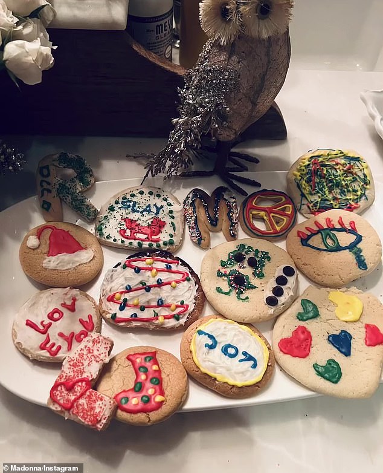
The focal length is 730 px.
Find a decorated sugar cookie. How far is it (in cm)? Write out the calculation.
Pixel: (151, 293)
Endpoints: (99, 294), (202, 291)
Size in the image = √((202 - 99)² + (294 - 291)²) = 103 px
Real size ≈ 10.3 cm
Distance = focal length · real size / size in the image = 730 · 10.3 / 103 = 73.0 cm
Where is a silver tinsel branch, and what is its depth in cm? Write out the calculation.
Pixel: (196, 115)
Endpoints: (165, 177), (221, 66)
Size in the image = √((221 - 165)² + (177 - 66)²) = 124 px
Real size ≈ 12.2 cm
Distance = focal length · real size / size in the image = 730 · 12.2 / 124 = 71.8 cm
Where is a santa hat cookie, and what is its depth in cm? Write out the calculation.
Pixel: (61, 254)
Endpoints: (20, 250), (102, 259)
Size in the image = √((102 - 20)² + (259 - 250)²) = 82 px
Real size ≈ 8.5 cm
Distance = focal length · real size / size in the image = 730 · 8.5 / 82 = 75.7 cm
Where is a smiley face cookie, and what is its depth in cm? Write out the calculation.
Pixel: (249, 279)
Endpoints: (200, 272), (297, 287)
Size in the image = √((297 - 200)² + (287 - 272)²) = 98 px
Real size ≈ 10.0 cm
Distance = focal length · real size / size in the image = 730 · 10.0 / 98 = 74.5 cm
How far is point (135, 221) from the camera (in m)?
0.781
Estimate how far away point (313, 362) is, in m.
0.698
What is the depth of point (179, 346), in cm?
71.9
